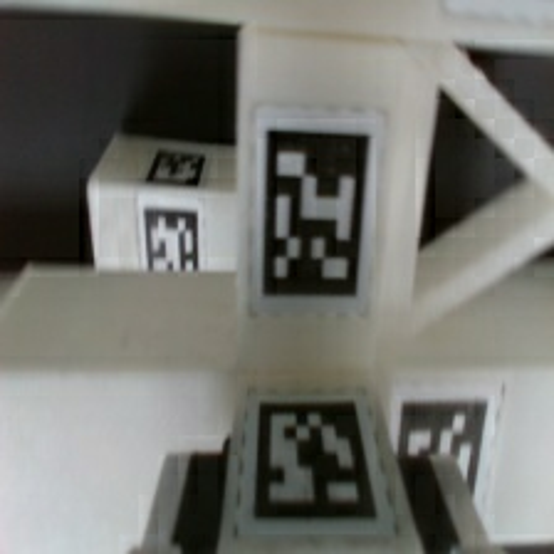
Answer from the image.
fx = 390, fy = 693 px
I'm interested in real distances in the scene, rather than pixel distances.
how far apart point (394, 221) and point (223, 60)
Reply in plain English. roughly 10.2 cm
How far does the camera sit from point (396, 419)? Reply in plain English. It's roughly 8.5 cm from the lens.
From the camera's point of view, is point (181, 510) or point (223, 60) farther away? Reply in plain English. It would be point (223, 60).
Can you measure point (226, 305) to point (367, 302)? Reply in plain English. Close to 3.5 cm.
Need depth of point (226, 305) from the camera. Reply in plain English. Maybe 9.6 cm.
